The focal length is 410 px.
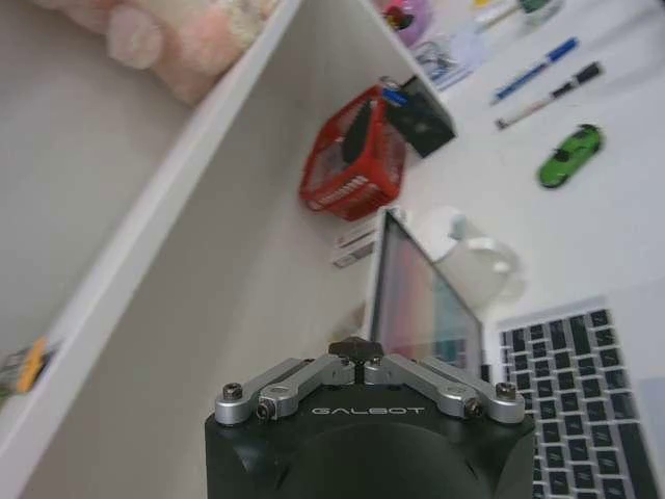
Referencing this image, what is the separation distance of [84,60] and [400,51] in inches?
20.36

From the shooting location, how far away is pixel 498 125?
2.048 ft

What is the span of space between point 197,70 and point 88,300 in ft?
1.195

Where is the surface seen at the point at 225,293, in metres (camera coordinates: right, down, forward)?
(-0.157, 0.056, 0.598)

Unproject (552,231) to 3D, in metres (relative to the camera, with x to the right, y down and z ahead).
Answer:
(0.247, -0.027, 0.459)

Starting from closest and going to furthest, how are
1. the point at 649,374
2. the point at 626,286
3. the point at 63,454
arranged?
1. the point at 649,374
2. the point at 626,286
3. the point at 63,454

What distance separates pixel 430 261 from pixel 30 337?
408mm

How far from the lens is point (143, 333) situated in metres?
0.496

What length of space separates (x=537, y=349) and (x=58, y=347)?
38.9cm

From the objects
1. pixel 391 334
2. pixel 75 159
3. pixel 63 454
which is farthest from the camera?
pixel 75 159

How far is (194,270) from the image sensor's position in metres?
0.574

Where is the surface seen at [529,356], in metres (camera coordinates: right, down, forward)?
(0.188, 0.097, 0.390)

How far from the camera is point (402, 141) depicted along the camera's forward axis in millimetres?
776

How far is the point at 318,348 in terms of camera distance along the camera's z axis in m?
0.644

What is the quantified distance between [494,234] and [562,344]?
179 millimetres

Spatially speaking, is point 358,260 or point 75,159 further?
point 358,260

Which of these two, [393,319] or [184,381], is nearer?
[393,319]

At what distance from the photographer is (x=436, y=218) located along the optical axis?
46.2cm

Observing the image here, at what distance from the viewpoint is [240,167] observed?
2.304 feet

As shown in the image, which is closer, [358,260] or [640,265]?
[640,265]

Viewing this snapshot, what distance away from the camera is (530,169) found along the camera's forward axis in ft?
1.754

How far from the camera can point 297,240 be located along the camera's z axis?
0.743 m

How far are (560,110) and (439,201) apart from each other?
0.665 feet
